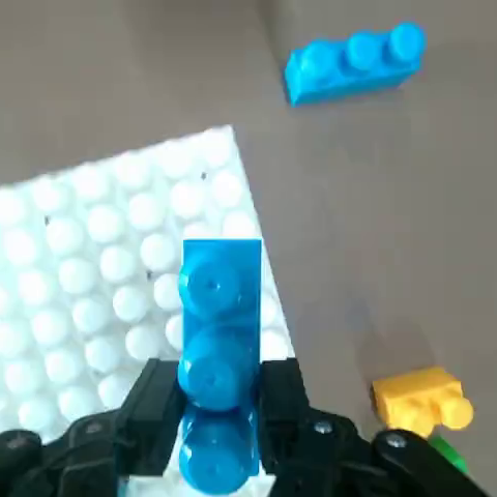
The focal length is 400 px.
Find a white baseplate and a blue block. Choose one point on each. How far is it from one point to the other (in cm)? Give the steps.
White baseplate: pixel (70, 269), depth ≈ 29.7 cm
Blue block: pixel (220, 331), depth ≈ 13.2 cm
Offset across the image ≈ 12.3 cm
Depth offset = 29.7 - 13.2 = 16.5 cm
Total distance = √(offset across the image² + depth offset²) = √(12.3² + 16.5²) = 20.6 cm
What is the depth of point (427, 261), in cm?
35.0
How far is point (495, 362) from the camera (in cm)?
36.2
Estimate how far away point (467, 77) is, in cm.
34.0
